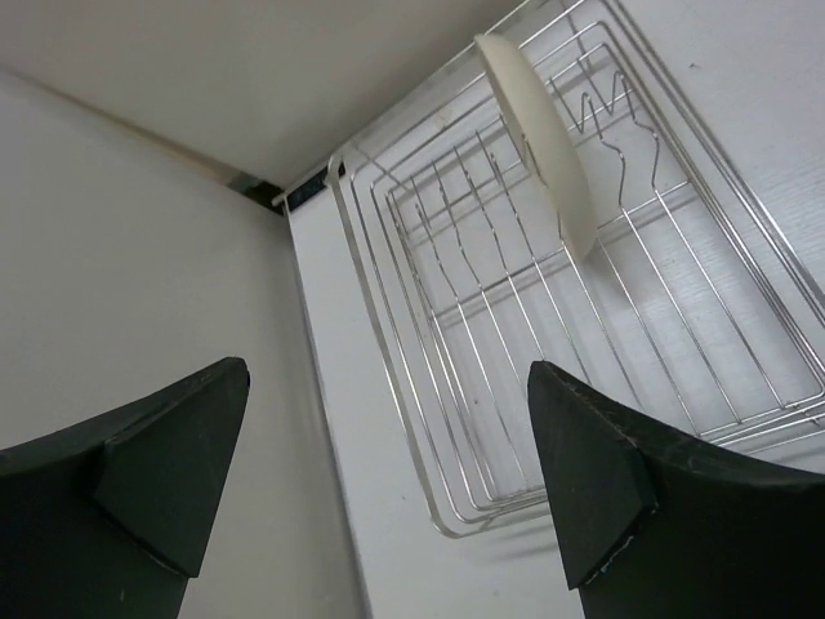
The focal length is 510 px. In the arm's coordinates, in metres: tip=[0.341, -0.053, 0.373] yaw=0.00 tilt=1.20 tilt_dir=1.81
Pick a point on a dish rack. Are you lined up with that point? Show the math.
Dish rack: pixel (691, 316)
Where the gripper would land if it went straight down: (614, 417)
Offset right in the picture ~ 0.071 m
Offset up in the picture ~ 0.081 m
Picture right, in the arm's axes = (cos(yaw), sin(yaw)) = (cos(0.00), sin(0.00)) = (1.000, 0.000)
Picture up, in the arm's axes = (-sin(yaw), cos(yaw)) = (0.000, 1.000)
Move = offset right * picture right + offset up * picture up = 0.071 * (1.000, 0.000) + 0.081 * (0.000, 1.000) = (0.071, 0.081) m
Target = tip + move = (0.341, -0.053) + (0.071, 0.081) = (0.412, 0.028) m
Distance to move = sqrt(0.071**2 + 0.081**2) = 0.108 m
Lined up (within 0.02 m)? 0.108 >= 0.02, so no
